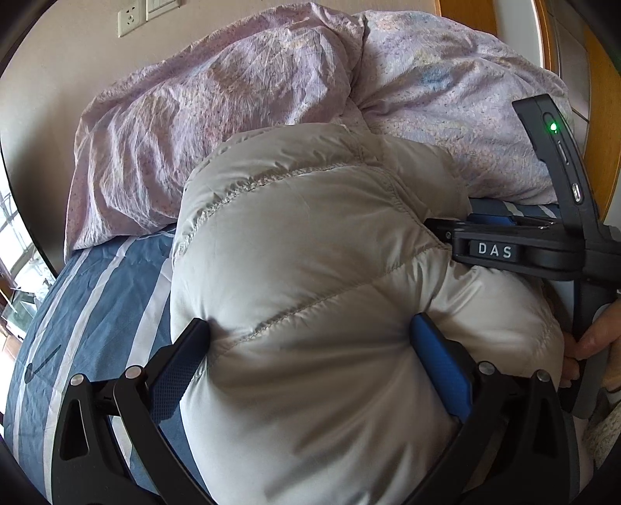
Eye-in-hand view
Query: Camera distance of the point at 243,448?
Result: Approx. 2.8 inches.
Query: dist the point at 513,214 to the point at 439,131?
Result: Approx. 7.4 inches.
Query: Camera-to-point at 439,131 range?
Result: Approx. 10.7 inches.
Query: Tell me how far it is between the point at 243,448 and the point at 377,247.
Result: Approx. 4.5 inches.
